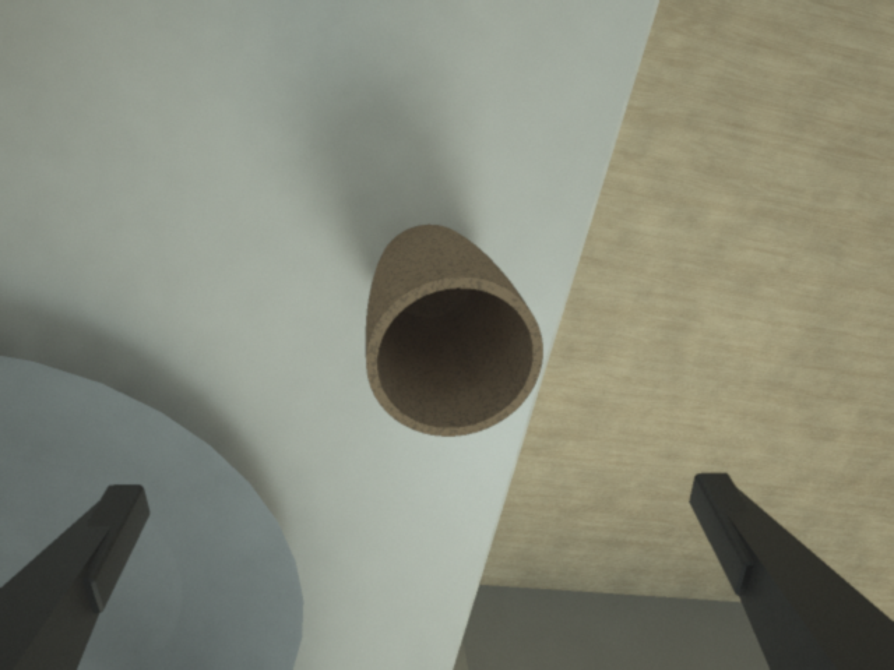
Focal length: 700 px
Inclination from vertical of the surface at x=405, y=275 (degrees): 2
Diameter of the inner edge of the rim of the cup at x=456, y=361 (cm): 4.0
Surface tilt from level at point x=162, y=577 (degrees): 0
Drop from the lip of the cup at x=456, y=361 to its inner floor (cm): 6.0
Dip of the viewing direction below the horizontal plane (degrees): 63
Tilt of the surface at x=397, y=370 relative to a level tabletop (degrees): 87
